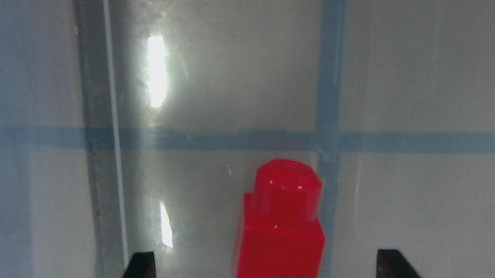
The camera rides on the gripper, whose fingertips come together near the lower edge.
Prompt: Find the left/right offset of the red block at pixel (279, 247) relative to the tips of the gripper.
Response: 6 millimeters right

Prompt: How far forward of the tool tip is the red block at pixel (279, 247), along the tool axis?
Response: 5 millimeters

Prompt: Seen from my wrist camera, is the red block at pixel (279, 247) above or below my line, and how far?
Response: 5 millimeters up

